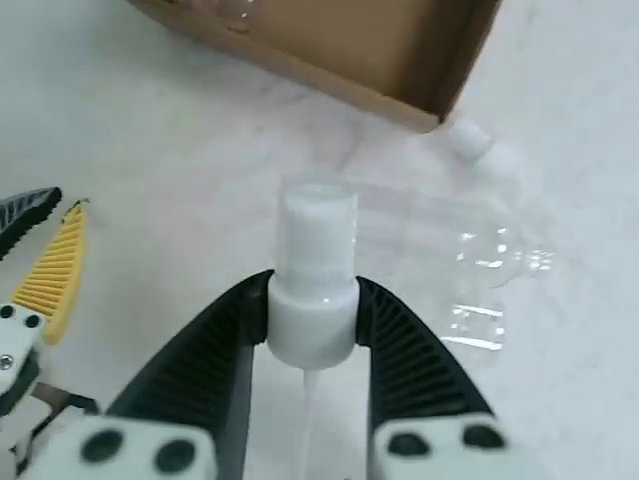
Tell me the distance from the camera to point <34, 89>. In cm, please. A rough figure will do. Return JSON.
=> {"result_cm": 26}
Tell me the distance from the camera to point <43, 152>. In cm, please. A rough figure will do. Return JSON.
=> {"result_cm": 27}
Tell me the distance from the camera to point <376, 300>. In cm, please. A rough figure will do. Return JSON.
=> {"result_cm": 13}
